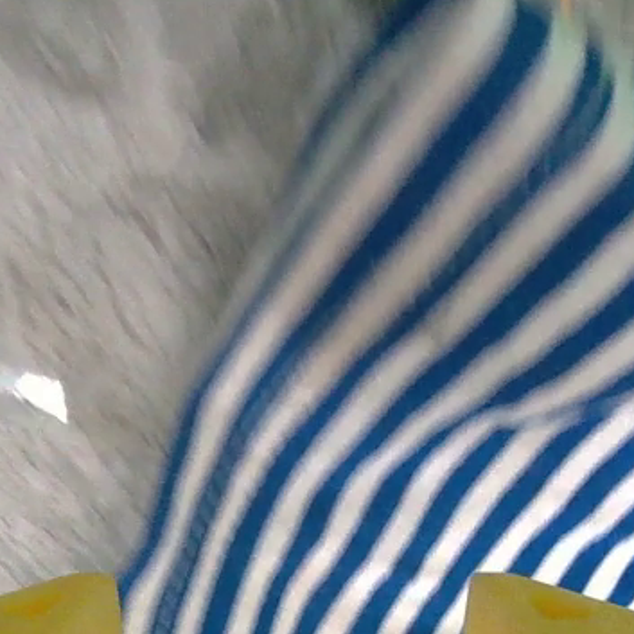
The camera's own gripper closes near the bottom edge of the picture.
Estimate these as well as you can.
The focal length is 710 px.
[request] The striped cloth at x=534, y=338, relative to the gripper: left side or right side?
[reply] right
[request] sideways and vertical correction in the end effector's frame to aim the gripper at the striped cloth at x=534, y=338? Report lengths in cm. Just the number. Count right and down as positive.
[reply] 3.5, -2.8
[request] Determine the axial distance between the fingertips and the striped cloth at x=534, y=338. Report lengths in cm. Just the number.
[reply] 2.5
